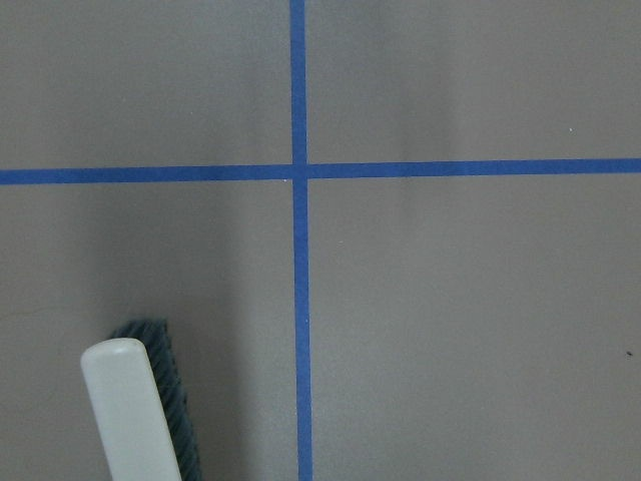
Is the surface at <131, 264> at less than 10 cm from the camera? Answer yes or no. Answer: No.
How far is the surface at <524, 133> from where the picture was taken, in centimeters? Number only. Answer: 31.4
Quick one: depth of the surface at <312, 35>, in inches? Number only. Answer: 12.1
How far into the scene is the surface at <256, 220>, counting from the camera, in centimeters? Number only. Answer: 31.4
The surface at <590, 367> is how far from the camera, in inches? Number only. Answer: 12.8
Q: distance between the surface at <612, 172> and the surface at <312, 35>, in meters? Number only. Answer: 0.224
